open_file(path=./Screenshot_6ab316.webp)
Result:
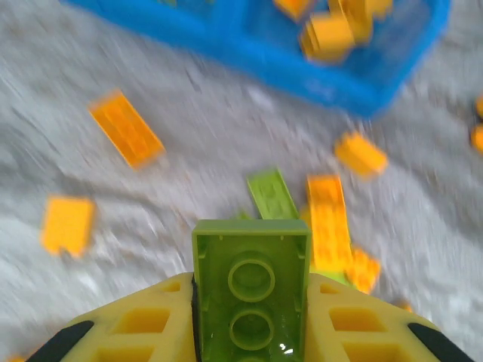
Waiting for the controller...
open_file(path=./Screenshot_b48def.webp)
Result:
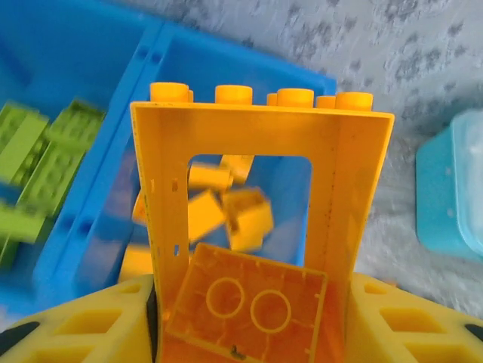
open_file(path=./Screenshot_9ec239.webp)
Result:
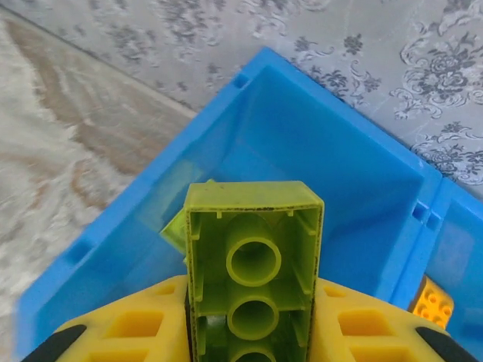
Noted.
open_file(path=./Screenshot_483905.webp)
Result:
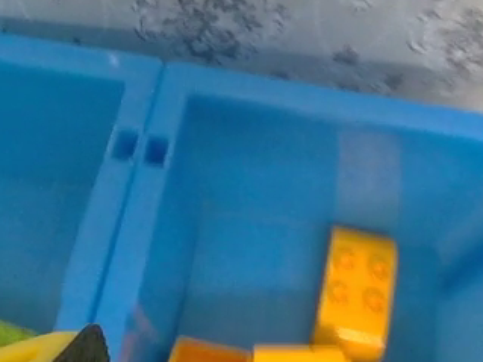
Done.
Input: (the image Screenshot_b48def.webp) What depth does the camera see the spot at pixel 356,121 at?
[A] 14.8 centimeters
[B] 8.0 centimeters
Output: B
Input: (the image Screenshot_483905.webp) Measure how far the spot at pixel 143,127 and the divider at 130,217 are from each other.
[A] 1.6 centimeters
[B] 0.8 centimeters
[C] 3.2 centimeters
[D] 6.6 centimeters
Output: C
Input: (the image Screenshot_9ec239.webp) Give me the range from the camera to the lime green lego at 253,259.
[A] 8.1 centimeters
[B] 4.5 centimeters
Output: A
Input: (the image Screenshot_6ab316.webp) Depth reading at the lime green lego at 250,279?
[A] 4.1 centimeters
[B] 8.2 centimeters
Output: B
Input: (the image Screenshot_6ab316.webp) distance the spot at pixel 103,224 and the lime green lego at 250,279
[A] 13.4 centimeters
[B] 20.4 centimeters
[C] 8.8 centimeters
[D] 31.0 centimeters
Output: B
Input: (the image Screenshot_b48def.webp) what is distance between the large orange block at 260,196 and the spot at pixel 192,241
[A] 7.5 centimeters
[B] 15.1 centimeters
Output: A
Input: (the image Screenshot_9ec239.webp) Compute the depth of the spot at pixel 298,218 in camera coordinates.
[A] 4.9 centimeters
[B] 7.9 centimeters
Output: B
